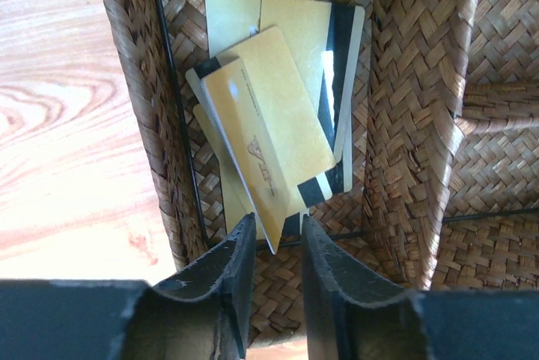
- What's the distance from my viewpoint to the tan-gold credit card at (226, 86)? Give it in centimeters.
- 16 cm
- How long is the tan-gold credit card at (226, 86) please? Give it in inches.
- 4 in
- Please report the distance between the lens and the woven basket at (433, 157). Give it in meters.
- 0.13 m
